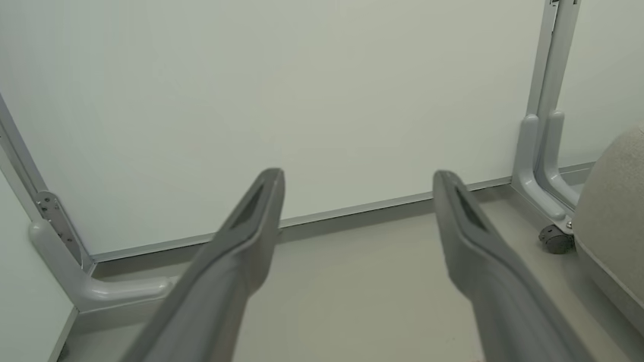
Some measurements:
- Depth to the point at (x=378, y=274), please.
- Estimated at 76cm.
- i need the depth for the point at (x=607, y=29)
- Estimated at 70cm.
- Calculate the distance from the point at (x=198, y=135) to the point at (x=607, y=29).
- Straight line: 84cm.
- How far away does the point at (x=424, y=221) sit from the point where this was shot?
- Somewhere near 88cm.
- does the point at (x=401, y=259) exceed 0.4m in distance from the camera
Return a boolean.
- true
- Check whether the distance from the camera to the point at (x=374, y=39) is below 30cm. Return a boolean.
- false
